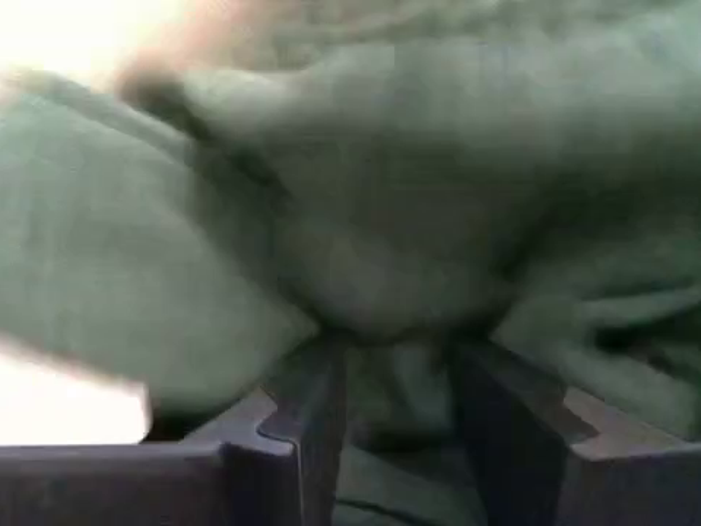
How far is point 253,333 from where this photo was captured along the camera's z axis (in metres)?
0.10

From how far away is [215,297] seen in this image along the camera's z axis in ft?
0.33

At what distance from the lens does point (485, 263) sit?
9.8cm

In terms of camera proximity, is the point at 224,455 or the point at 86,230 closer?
the point at 224,455

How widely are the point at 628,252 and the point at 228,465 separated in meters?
0.09

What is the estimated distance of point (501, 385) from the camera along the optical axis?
75 millimetres

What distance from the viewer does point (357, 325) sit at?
10.1 cm

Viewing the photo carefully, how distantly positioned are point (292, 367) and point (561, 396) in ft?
0.14

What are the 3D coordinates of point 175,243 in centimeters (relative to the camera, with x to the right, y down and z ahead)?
(-3.7, -0.4, 9.9)

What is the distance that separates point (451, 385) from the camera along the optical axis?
0.10 meters

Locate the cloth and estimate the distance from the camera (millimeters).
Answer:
(392, 313), 99 millimeters

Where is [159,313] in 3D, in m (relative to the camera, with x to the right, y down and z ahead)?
(-0.040, 0.011, 0.098)

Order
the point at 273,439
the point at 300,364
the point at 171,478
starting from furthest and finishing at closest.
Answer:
the point at 300,364 > the point at 273,439 > the point at 171,478

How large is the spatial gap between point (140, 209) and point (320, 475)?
6.4cm

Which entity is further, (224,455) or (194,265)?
(194,265)

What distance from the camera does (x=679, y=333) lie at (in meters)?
0.09

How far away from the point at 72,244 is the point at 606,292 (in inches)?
4.29

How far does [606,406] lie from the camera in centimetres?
6.7
